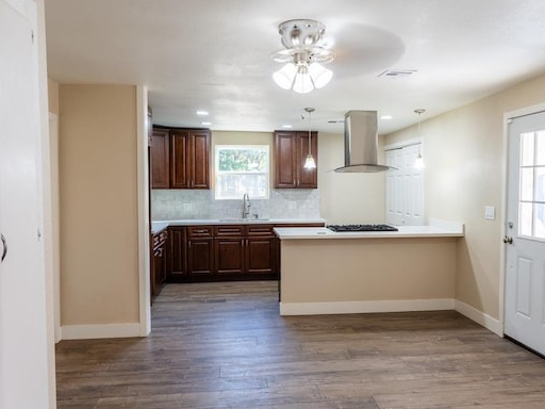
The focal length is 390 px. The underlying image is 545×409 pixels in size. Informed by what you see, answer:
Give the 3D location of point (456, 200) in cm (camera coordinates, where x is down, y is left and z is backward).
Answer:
(-4, -213, -446)

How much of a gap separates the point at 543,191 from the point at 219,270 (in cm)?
421

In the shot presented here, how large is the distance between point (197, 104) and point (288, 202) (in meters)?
2.62

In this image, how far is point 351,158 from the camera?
4.78m

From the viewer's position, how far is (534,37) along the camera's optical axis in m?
2.30

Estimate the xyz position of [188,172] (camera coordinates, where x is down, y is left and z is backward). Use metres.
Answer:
(-0.49, 1.25, -6.04)

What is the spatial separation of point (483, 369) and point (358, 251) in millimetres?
1746

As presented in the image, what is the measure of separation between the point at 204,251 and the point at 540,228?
4.21 meters

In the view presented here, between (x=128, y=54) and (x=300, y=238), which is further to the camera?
(x=300, y=238)

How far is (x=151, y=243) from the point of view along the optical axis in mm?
4579

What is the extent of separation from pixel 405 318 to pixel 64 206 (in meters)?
3.58

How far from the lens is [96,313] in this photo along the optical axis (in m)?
3.81

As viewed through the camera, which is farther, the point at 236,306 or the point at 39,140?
the point at 236,306

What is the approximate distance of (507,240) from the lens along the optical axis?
11.6 feet

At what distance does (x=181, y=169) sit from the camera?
19.7 ft

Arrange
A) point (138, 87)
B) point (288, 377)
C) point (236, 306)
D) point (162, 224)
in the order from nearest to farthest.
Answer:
1. point (288, 377)
2. point (138, 87)
3. point (236, 306)
4. point (162, 224)

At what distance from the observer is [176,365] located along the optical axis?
10.4ft

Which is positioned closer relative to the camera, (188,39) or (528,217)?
(188,39)

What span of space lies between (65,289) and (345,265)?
2.81 meters

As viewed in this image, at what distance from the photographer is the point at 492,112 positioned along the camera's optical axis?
3747mm

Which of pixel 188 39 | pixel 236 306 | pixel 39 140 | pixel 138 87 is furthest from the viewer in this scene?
pixel 236 306

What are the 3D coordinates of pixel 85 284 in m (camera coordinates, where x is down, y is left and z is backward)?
(0.75, 1.73, -3.79)

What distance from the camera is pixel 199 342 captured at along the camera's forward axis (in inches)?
143
